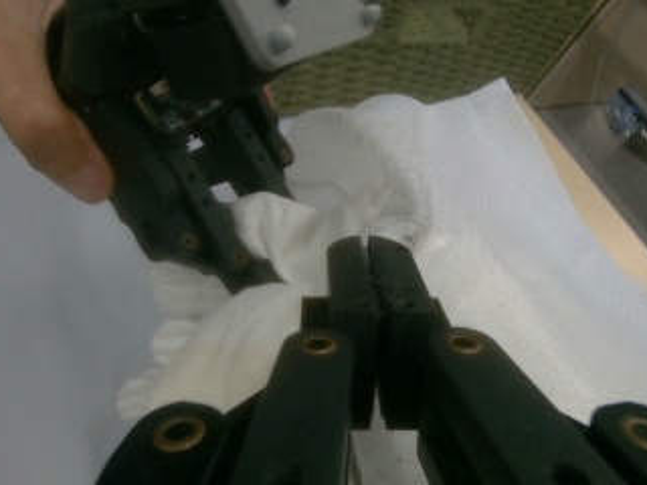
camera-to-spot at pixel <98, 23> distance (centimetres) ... 12.3
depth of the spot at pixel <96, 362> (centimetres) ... 24.1
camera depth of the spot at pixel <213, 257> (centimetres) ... 16.1
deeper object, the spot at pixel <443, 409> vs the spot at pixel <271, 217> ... spot at pixel <271, 217>
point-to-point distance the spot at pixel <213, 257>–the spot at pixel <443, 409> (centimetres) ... 11.5
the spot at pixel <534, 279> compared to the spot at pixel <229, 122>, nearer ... spot at pixel <229, 122>
